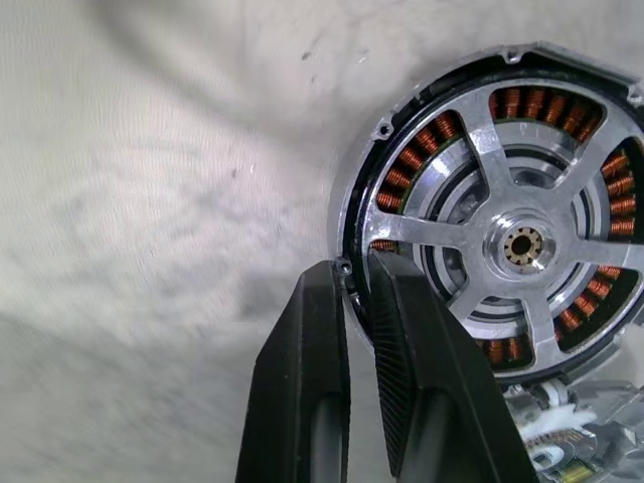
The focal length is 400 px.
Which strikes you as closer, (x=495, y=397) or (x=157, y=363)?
(x=495, y=397)

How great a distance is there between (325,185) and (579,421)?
0.358 feet

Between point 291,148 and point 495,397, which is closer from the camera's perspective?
point 495,397

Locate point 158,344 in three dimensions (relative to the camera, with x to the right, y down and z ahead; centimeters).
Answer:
(-5.2, 3.4, 12.8)

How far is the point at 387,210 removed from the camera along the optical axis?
0.110 meters

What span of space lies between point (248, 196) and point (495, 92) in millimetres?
77

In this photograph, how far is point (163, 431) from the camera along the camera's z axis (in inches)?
5.32

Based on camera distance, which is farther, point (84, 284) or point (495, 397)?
point (84, 284)

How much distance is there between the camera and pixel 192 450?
5.47 inches

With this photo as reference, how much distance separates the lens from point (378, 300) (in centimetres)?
8.8

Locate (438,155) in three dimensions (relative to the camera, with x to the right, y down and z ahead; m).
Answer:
(0.033, -0.023, 0.108)

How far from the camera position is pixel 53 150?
11.0cm

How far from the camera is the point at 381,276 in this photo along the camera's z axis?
0.294 ft

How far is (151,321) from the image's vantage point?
12.6 cm

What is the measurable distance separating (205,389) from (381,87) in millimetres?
116

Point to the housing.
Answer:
(483,231)

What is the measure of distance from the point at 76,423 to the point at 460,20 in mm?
181

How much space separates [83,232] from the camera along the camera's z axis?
0.117 metres
